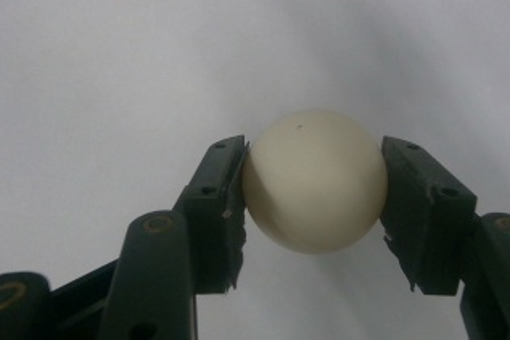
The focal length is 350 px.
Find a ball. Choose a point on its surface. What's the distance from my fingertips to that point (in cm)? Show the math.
Where the fingertips would meet: pixel (305, 166), depth: about 11.2 cm
Ball: pixel (314, 173), depth: about 7.2 cm
Forward = object depth - fingertip depth = 7.2 - 11.2 = -4.0 cm
Right of the fingertips: about -0.1 cm
Down from the fingertips: about -0.1 cm
Distance = sqrt(forward^2 + right^2 + down^2) = sqrt((-4.0)^2 + (-0.1)^2 + (-0.1)^2) = 4.0 cm
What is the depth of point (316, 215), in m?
0.07
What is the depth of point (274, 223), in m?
0.08
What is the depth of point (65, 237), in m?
0.16
